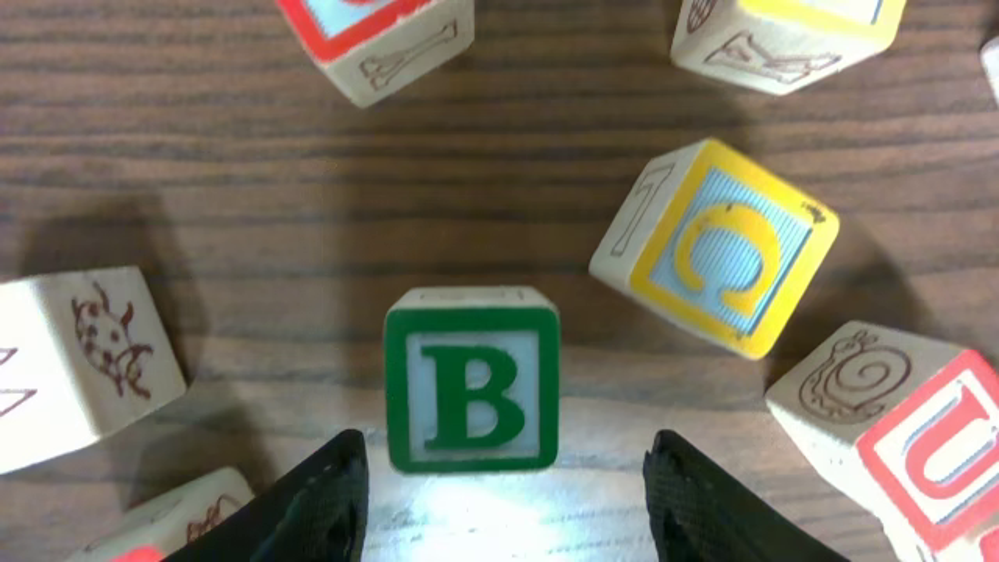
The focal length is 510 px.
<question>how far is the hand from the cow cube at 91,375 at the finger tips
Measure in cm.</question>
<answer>7.4</answer>
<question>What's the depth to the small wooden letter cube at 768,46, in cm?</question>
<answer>9.5</answer>
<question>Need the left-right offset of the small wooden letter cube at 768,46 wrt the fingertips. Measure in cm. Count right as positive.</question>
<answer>+5.1</answer>
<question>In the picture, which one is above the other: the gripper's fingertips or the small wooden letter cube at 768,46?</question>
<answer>the small wooden letter cube at 768,46</answer>
